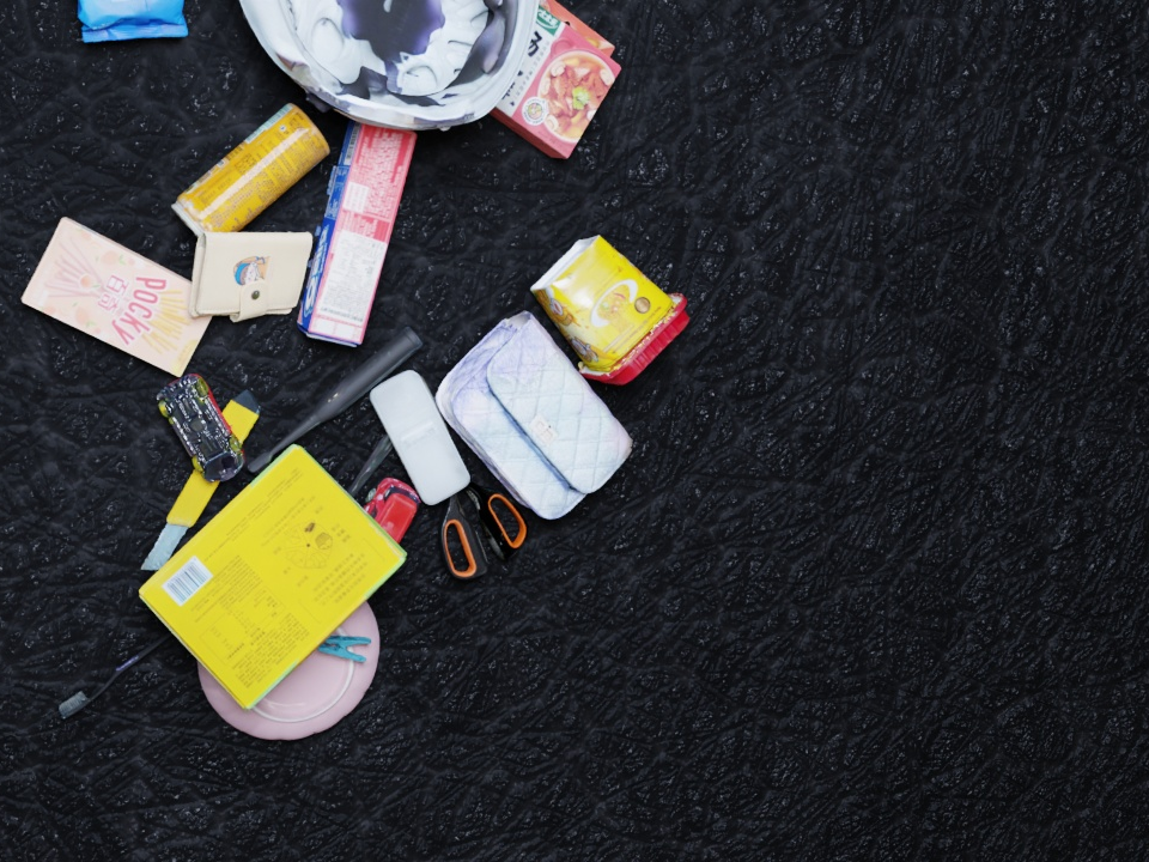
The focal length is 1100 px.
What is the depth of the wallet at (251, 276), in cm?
101.2
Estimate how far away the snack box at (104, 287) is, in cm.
100.7
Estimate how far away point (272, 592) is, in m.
1.03
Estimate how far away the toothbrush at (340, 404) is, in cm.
108.9
